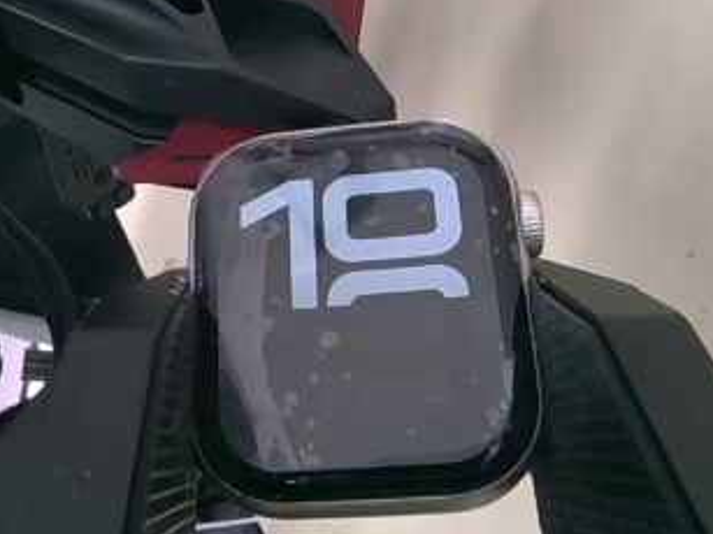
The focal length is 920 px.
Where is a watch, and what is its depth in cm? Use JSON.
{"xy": [361, 316], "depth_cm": 9.2}
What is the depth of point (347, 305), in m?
0.09
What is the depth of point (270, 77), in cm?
10.9
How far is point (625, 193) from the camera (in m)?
0.16
